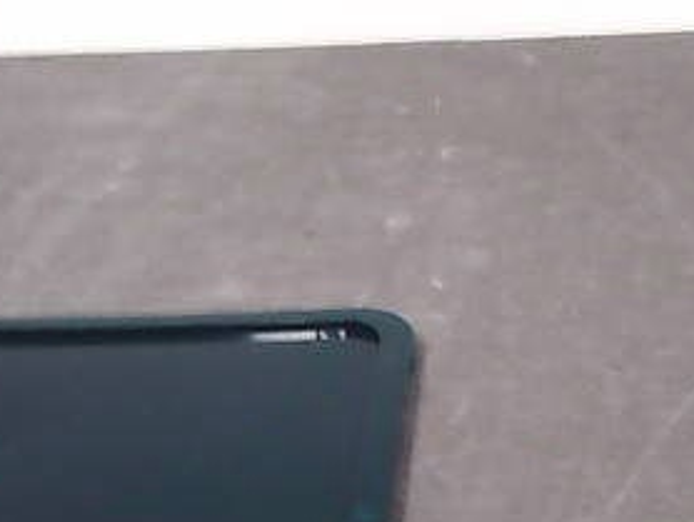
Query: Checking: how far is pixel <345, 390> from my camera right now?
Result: That's 38.3 centimeters.
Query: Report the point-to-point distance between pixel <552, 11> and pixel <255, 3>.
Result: Best guess: 19.3 centimeters.
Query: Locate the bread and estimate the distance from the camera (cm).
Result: This photo doesn't show any bread.
